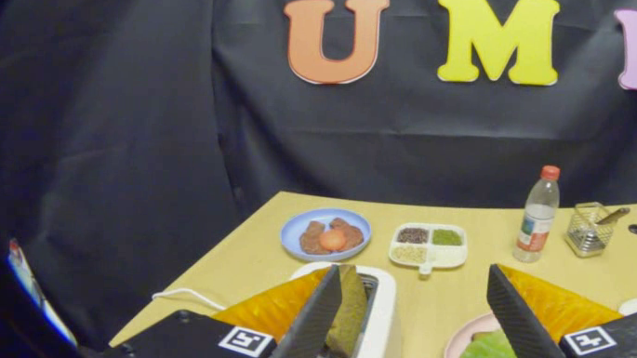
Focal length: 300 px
Give the range difference of the tan wooden table at column 425, row 319 relative to point column 577, row 306.
A. 341 millimetres B. 708 millimetres C. 1468 millimetres D. 3045 millimetres
A
Depth ordering question: the pink round plate at column 460, row 349 in front of point column 186, row 167 relative to the camera?
A. Yes B. No
A
Estimate how far the pink round plate at column 460, row 349 lies from the tan wooden table at column 425, row 319 in the physical scene.
A. 16 millimetres B. 28 millimetres C. 51 millimetres D. 93 millimetres
D
Can you estimate how far point column 339, row 257 is from point column 413, row 216?
A. 141 millimetres B. 556 millimetres C. 280 millimetres
C
How far does point column 413, row 216 lie from the point of view of this shot?
A. 409 millimetres B. 225 millimetres C. 744 millimetres D. 123 millimetres
C
